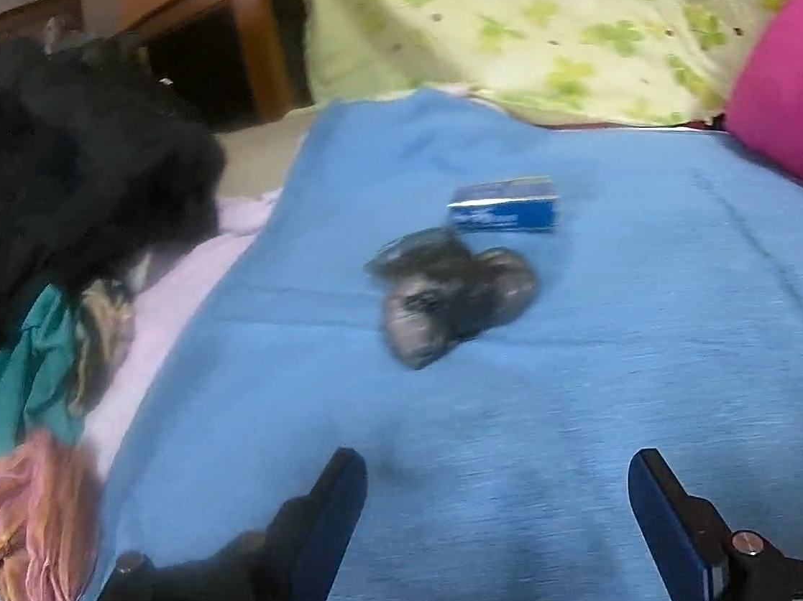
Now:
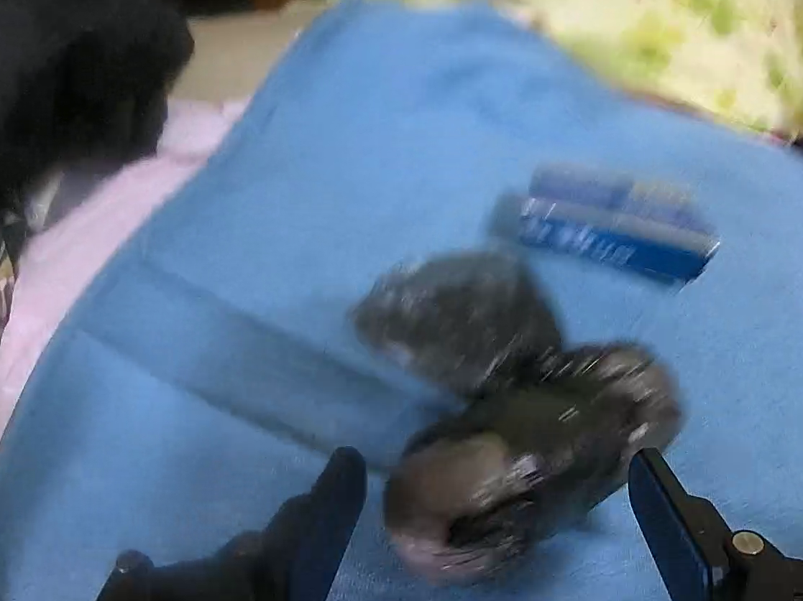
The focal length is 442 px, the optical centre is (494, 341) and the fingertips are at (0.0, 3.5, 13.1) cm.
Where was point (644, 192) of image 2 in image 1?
[523, 179]
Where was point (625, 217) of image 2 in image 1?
[509, 197]
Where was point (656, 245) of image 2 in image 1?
[526, 208]
